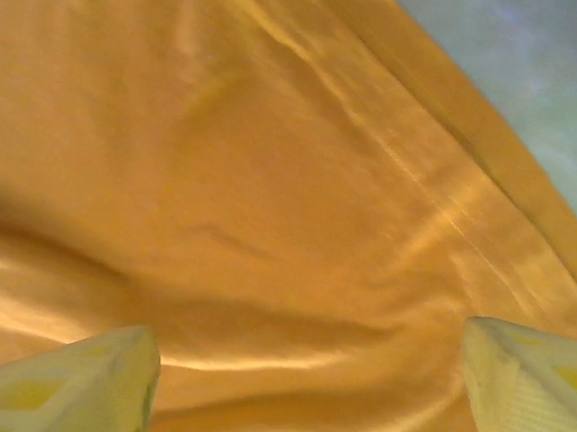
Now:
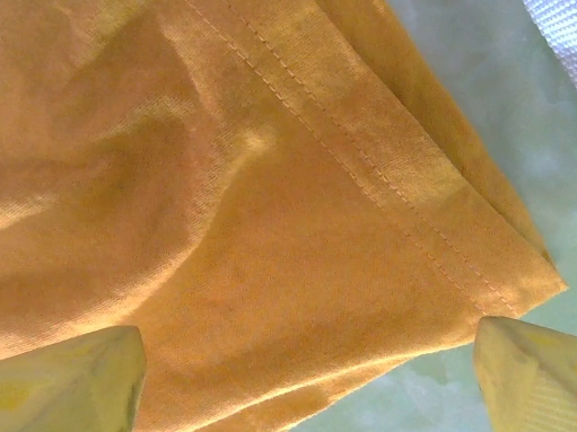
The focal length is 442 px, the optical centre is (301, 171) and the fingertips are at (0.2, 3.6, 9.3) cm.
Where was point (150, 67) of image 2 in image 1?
[439, 276]
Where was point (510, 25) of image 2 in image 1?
out of view
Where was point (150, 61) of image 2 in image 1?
[439, 273]
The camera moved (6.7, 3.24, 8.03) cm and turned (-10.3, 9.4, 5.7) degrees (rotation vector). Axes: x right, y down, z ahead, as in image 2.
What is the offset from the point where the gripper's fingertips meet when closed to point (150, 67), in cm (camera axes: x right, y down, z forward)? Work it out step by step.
Match in image 1: (439, 276)
Lens distortion: small
Without the rotation = (439, 276) rotated by (10.3, -9.4, -5.7) degrees = (366, 183)
Shift in x = 366 − 150 = 216 px
Pixels from centre = 366 − 301 = 65 px
Depth = (focal length × move right − pixels from centre × move ahead) / shift = (442 × 6.7 − 65 × 8.03) / 216 = (2961.4 − 521.95) / 216 = 2439.45 / 216 = 11.3 cm
Right of the camera = (x − centre x) × depth / focal length = (150 − 301) × 11.3 / 442 = -3.9 cm
Down from the camera = (y − centre y) × depth / focal length = (67 − 171) × 11.3 / 442 = -2.7 cm
From the fingertips = (right, down, depth) − fingertips = (-3.9, -2.7, 11.3) − (0.2, 3.6, 9.3) = (-4.1, -6.3, 2.0) cm
Between the fingers? no
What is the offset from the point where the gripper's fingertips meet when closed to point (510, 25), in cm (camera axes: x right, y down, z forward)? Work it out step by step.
Match in image 1: out of view, so can't triangulate
Depth by eye ≈ 11.0 cm
Right of the camera = (x − centre x) × depth / focal length = (510 − 301) × 11.0 / 442 = 5.2 cm
Down from the camera = (y − centre y) × depth / focal length = (25 − 171) × 11.0 / 442 = -3.6 cm
From the fingertips = (right, down, depth) − fingertips = (5.2, -3.6, 11.0) − (0.2, 3.6, 9.3) = (5.0, -7.2, 1.7) cm
Between the fingers? no
